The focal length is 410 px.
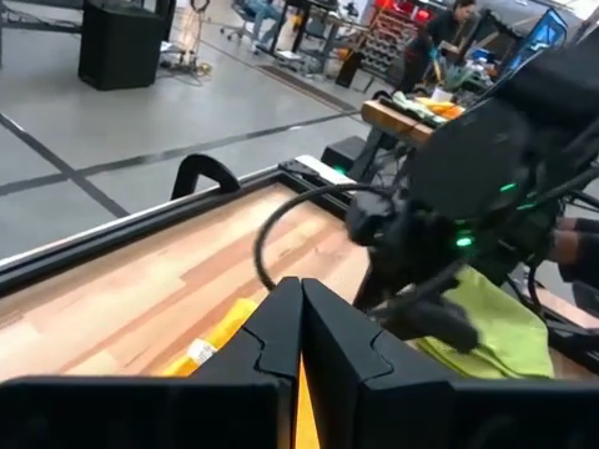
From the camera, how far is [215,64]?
4.841 m

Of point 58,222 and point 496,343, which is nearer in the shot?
point 496,343

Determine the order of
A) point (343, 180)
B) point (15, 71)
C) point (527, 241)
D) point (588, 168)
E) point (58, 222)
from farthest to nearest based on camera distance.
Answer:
point (15, 71) > point (58, 222) > point (343, 180) > point (527, 241) > point (588, 168)

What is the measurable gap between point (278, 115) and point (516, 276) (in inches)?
144.93

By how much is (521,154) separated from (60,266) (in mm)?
400

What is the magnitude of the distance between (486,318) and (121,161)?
7.416ft

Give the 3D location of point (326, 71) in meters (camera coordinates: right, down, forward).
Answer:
(0.356, -2.095, 5.594)

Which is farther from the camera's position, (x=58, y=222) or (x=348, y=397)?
(x=58, y=222)

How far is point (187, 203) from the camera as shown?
1.749 ft

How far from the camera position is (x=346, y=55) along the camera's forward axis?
5.466 meters

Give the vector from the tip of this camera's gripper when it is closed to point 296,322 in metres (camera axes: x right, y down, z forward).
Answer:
(-0.003, -0.001, -0.033)

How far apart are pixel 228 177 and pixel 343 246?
0.200 m

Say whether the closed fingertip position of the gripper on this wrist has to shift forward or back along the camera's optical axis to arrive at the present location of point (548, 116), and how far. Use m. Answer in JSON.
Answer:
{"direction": "forward", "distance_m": 0.164}

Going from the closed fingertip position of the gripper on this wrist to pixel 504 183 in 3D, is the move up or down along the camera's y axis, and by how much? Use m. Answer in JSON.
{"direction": "up", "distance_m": 0.046}

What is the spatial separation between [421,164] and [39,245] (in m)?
1.704

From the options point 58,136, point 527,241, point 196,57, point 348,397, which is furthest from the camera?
point 196,57

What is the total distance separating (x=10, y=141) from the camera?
2070mm

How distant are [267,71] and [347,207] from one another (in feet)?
16.424

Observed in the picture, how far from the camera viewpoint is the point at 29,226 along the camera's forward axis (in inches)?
63.44

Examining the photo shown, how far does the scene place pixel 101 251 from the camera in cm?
41.5

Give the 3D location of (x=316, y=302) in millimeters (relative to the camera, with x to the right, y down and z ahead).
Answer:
(3, 17, 87)

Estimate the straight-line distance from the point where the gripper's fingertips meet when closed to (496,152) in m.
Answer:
0.213

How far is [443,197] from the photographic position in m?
0.272

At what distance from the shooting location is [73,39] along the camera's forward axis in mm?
3815

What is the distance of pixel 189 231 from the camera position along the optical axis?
19.95 inches

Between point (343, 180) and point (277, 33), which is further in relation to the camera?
point (277, 33)

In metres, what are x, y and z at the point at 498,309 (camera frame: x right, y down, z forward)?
(0.253, 0.109, 0.532)
